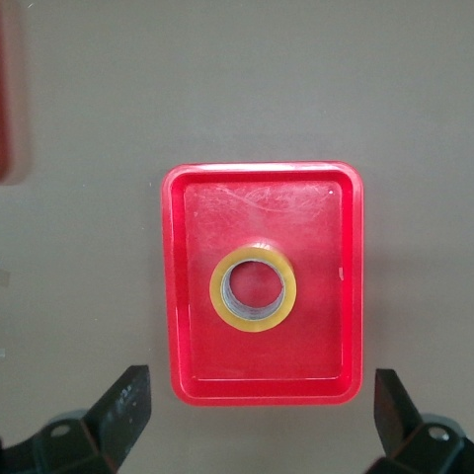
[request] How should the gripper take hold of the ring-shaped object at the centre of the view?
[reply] It should grasp the ring gently by its outer sides, or by one wall with a finger inside the hole, without crushing the core.
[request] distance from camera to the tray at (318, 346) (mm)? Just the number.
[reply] 549
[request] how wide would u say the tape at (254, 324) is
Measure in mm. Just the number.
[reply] 109
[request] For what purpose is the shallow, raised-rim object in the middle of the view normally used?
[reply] It is normally used to hold or carry small items.
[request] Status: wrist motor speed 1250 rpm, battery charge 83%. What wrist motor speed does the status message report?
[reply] The status message reports a wrist motor speed of 1250 rpm.
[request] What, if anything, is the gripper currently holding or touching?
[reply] Nothing; the jaws are open and empty.
